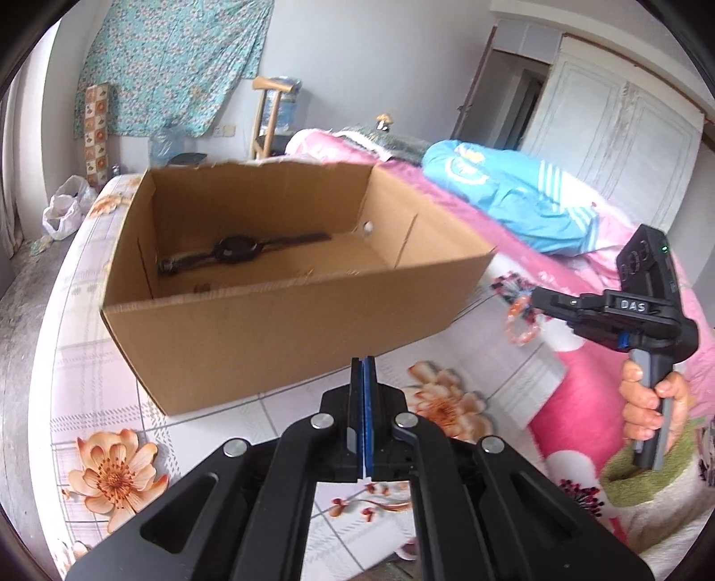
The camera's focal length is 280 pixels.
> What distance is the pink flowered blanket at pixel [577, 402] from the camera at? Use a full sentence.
The camera's distance to the pink flowered blanket at pixel [577, 402] comes out to 27.8 cm.
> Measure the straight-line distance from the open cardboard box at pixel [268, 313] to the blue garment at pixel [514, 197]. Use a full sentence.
A straight line from the open cardboard box at pixel [268, 313] to the blue garment at pixel [514, 197] would be 71.2 cm long.
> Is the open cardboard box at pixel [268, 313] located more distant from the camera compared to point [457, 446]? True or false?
true
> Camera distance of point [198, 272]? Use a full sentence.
The distance from the camera to point [198, 272] is 27.1 cm.
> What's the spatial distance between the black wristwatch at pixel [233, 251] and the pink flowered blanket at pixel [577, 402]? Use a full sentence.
The vector from the black wristwatch at pixel [233, 251] to the pink flowered blanket at pixel [577, 402] has a length of 49.5 cm.
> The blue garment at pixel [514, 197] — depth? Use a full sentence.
From the lens, the blue garment at pixel [514, 197] is about 60.4 cm away.
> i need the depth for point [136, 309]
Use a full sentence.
The distance from the camera to point [136, 309] is 9.2 cm.
